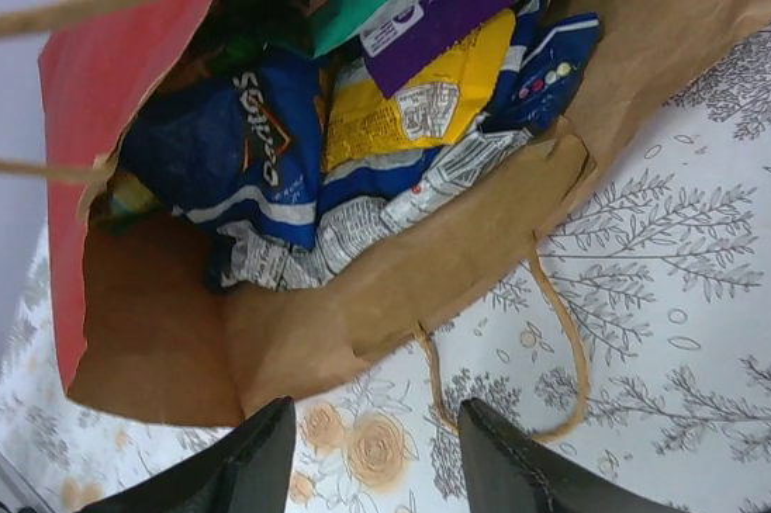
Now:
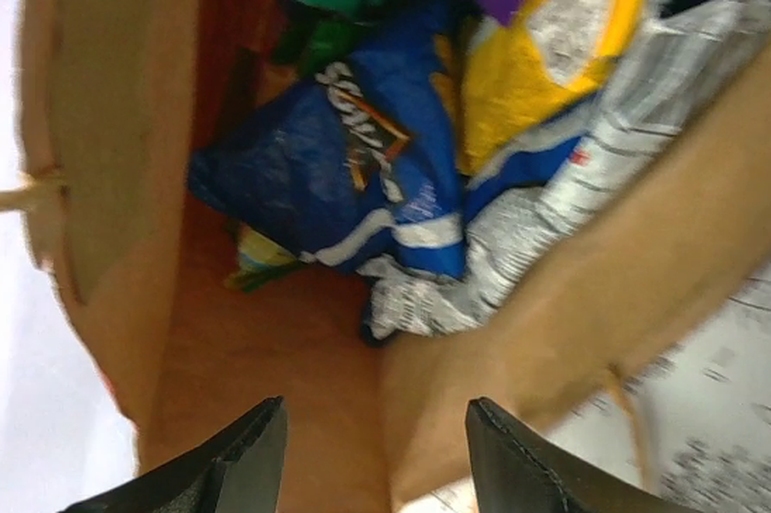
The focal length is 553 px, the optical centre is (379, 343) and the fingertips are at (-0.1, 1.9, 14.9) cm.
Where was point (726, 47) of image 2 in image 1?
[503, 150]
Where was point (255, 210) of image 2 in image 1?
[151, 170]
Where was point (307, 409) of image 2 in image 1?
[176, 342]
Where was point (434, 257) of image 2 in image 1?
[292, 231]
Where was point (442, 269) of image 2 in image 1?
[296, 240]
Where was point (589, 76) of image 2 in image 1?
[428, 140]
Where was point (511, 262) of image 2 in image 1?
[355, 245]
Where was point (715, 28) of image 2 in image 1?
[501, 142]
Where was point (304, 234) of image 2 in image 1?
[186, 195]
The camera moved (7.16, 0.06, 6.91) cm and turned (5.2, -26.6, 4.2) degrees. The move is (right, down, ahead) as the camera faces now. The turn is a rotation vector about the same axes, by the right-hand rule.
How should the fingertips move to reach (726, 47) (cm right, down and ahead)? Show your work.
In image 1: (503, 150)
Lens distortion: small
With the camera's turn undone = (503, 150) rotated by (-5.2, 26.6, -4.2) degrees = (802, 145)
Parallax in y = 145 − 47 = 98 px
Pixels from centre = 145 − 343 = -198 px
Depth = (focal length × move down − pixels from centre × move ahead) ÷ parallax = (553 × 0.06 − (-198) × 6.91) ÷ 98 = (33.18 − (-1368.18)) ÷ 98 = 1401.36 ÷ 98 = 14.3 cm
Right of the camera ≈ 9.1 cm
Down from the camera ≈ -7.8 cm
From the fingertips = (right, down, depth) − fingertips = (9.1, -7.8, 14.3) − (-0.1, 1.9, 14.9) = (9.2, -9.7, -0.6) cm
Would closing now pinch that exact spot? no
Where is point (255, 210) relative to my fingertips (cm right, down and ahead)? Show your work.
In image 1: (151, 170)
Lens distortion: small
With the camera's turn undone = (151, 170) rotated by (-5.2, 26.6, -4.2) degrees = (412, 242)
Parallax in x = 412 − 255 = 157 px
Pixels from centre = 412 − 379 = 33 px
Depth = (focal length × move right − pixels from centre × move ahead) ÷ parallax = (553 × 7.16 − 33 × 6.91) ÷ 157 = (3959.48 − 228.03) ÷ 157 = 3731.45 ÷ 157 = 23.8 cm
Right of the camera = (x − centre x) × depth ÷ focal length = (255 − 379) × 23.8 ÷ 553 = -5.3 cm
Down from the camera = (y − centre y) × depth ÷ focal length = (210 − 343) × 23.8 ÷ 553 = -5.7 cm
From the fingertips = (right, down, depth) − fingertips = (-5.3, -5.7, 23.8) − (-0.1, 1.9, 14.9) = (-5.2, -7.6, 8.9) cm
Would closing now pinch that exact spot? no
